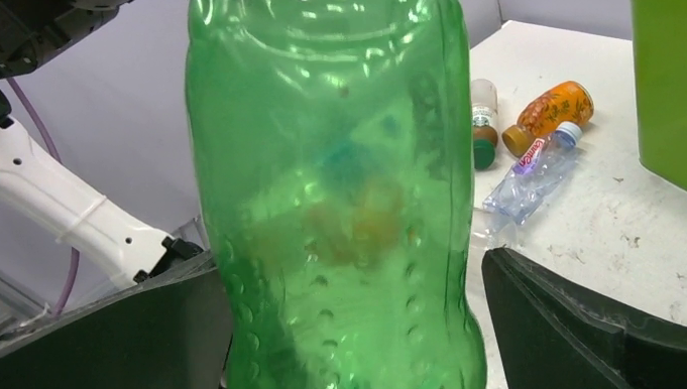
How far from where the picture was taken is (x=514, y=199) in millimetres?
512

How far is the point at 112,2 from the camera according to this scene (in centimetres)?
21.7

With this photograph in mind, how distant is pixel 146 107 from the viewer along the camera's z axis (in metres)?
0.698

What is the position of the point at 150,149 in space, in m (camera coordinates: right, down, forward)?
(-0.310, -0.072, 0.727)

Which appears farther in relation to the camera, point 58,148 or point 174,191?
point 174,191

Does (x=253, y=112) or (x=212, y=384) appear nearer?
(x=253, y=112)

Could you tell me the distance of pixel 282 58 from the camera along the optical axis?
3.33 inches

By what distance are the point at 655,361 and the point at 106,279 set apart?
0.834 meters

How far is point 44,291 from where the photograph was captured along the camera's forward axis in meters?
0.728

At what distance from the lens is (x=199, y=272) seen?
0.117 metres

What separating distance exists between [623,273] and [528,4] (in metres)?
0.638

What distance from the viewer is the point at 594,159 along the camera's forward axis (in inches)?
21.11

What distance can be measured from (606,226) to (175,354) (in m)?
0.487

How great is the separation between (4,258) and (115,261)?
344 mm

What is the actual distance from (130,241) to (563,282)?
468mm

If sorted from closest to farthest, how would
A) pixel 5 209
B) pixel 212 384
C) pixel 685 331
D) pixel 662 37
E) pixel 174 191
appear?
pixel 685 331 → pixel 212 384 → pixel 662 37 → pixel 5 209 → pixel 174 191

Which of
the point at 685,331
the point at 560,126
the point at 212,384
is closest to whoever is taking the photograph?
the point at 685,331

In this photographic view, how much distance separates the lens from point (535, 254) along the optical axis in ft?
1.551

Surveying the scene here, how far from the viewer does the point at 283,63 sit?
0.277ft

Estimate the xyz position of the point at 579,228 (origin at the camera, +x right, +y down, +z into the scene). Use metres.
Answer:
(0.265, 0.038, 0.474)

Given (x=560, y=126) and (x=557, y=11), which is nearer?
(x=560, y=126)

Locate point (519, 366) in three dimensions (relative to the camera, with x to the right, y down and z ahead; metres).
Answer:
(0.047, 0.046, 0.113)

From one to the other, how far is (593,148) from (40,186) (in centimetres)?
63.3
